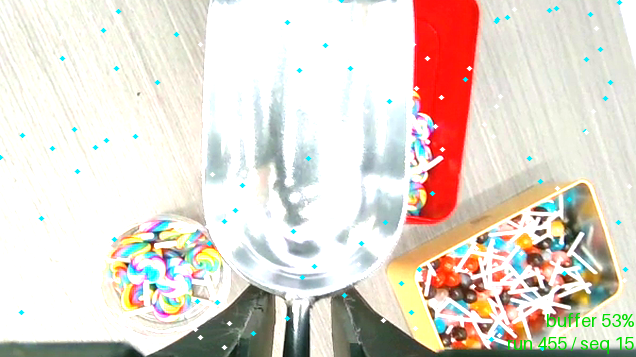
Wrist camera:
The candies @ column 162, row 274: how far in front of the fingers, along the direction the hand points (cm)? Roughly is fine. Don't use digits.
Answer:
Eight centimetres
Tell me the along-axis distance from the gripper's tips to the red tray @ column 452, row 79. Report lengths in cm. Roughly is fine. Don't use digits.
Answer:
Twenty-four centimetres
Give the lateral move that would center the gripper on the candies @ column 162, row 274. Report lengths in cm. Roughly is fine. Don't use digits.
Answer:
Left by ten centimetres
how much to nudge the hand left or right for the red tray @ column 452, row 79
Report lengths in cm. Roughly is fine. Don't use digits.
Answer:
Right by twelve centimetres
